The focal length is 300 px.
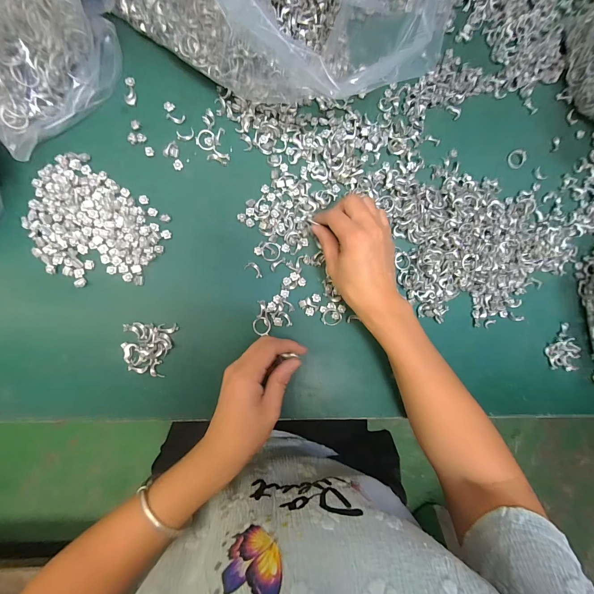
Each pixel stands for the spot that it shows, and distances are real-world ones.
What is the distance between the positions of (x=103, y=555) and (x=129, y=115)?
1.334 feet

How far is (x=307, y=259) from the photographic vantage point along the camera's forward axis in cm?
33.4

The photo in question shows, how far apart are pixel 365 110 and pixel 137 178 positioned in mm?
272

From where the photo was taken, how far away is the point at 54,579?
9.13 inches

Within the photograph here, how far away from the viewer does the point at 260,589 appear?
6.79 inches

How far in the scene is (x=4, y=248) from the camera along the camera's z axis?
0.288m

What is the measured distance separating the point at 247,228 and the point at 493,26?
41.6 cm

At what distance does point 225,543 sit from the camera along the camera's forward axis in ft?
0.673

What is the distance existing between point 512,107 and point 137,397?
570mm

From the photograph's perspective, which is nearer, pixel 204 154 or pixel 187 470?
pixel 187 470

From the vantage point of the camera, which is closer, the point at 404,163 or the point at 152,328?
the point at 152,328

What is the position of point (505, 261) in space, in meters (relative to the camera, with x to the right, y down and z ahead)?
(0.255, -0.043, 0.364)

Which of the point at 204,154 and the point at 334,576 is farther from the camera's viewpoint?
the point at 204,154

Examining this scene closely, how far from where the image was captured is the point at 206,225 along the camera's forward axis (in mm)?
324

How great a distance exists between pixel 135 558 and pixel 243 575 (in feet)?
0.417

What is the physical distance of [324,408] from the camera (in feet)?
1.100

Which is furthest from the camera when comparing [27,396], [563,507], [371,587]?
[563,507]

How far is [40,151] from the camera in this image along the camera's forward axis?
0.963 feet

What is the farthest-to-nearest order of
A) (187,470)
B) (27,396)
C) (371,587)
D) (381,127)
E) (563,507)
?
(563,507)
(381,127)
(27,396)
(187,470)
(371,587)

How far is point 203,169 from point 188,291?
0.134 m

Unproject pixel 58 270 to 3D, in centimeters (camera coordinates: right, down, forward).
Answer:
(-23.6, -2.6, 29.4)

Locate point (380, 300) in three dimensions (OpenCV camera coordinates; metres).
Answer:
(0.078, 0.004, 0.280)

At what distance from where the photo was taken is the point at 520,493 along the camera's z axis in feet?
0.873
